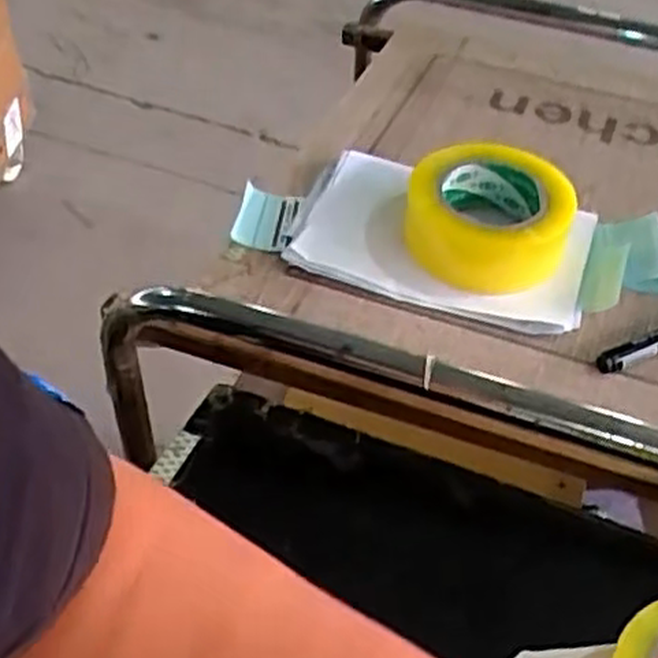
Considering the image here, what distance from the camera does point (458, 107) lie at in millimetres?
831

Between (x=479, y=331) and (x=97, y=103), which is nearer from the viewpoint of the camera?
(x=479, y=331)

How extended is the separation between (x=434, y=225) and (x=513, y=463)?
188mm

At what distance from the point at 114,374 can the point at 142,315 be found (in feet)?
0.247

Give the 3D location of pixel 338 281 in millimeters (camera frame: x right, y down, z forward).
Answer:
(7, -35, 638)

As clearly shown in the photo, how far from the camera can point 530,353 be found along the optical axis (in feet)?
1.963

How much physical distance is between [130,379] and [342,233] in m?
0.194

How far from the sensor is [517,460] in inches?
23.06

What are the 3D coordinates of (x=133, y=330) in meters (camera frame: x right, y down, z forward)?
(-0.132, 0.001, 0.601)

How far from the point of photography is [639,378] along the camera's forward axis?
0.579 meters

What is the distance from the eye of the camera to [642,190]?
2.429ft

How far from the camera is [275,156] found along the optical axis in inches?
83.91

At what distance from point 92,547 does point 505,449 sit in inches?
13.01

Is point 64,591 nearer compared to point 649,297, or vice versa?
point 64,591

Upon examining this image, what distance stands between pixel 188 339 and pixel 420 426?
170mm

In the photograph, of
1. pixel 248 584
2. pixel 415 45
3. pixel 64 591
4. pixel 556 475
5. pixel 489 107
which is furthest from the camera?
pixel 415 45

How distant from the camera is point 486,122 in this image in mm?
836

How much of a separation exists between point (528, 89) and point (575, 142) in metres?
0.099

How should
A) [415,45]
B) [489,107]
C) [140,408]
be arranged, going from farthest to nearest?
1. [415,45]
2. [489,107]
3. [140,408]

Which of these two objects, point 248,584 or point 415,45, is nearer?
point 248,584

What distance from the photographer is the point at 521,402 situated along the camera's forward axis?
0.520 meters

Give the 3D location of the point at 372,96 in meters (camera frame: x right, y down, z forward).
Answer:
(0.043, -0.226, 0.841)

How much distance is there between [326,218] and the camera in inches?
27.07
